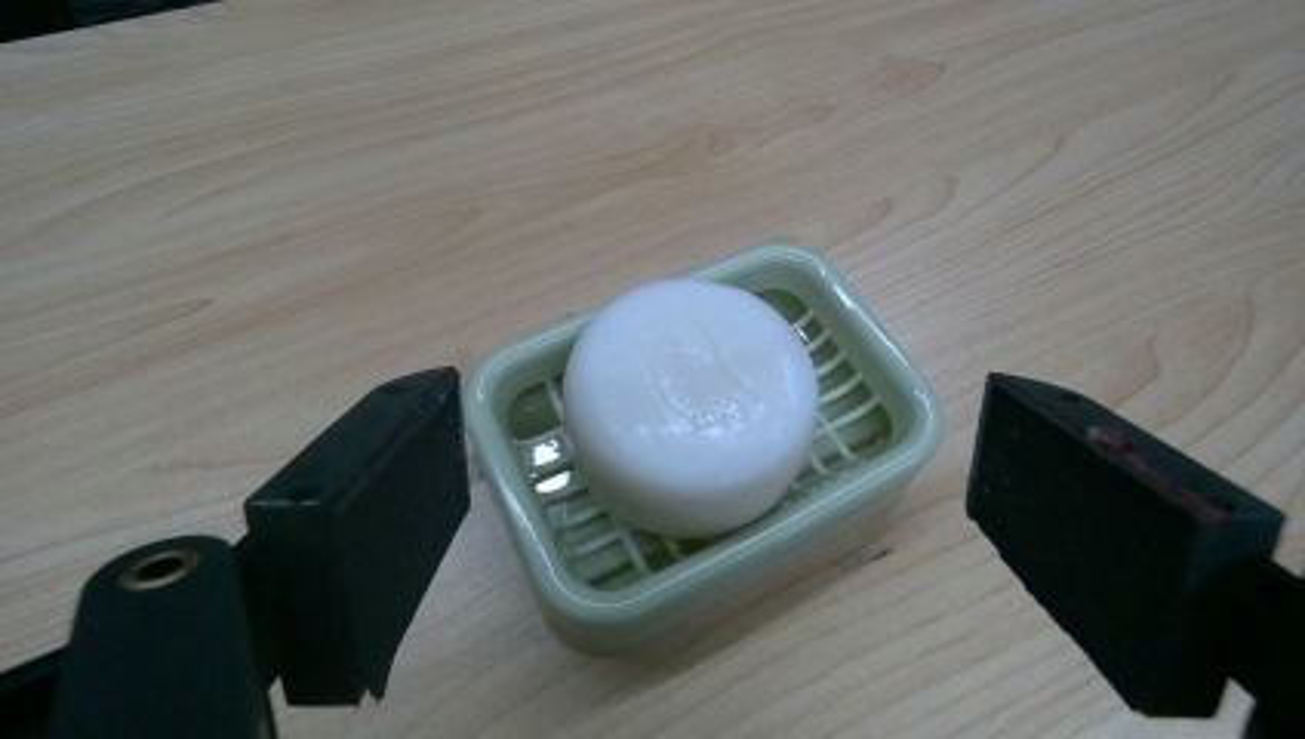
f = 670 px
1. How much is the width of the white soap bar located at (690,392)? Give it in meters. Round it. Answer in a sentence.
Measured across, the white soap bar located at (690,392) comes to 0.06 meters.
2. i need the depth for the green soap dish located at (626,583)
Give it in meters. Round it. Answer in a sentence.
The green soap dish located at (626,583) has a depth from the camera of 0.17 meters.
3. What is the distance between the white soap bar located at (690,392) and the green soap dish located at (626,583), measured point to point? Give it in meters. Round it. Answer in a sentence.
The direct distance between the white soap bar located at (690,392) and the green soap dish located at (626,583) works out to 0.05 meters.
4. Quick one: depth of the white soap bar located at (690,392)? Give it in meters. Round it. Answer in a sentence.
The white soap bar located at (690,392) lies at roughly 0.16 meters from the camera.
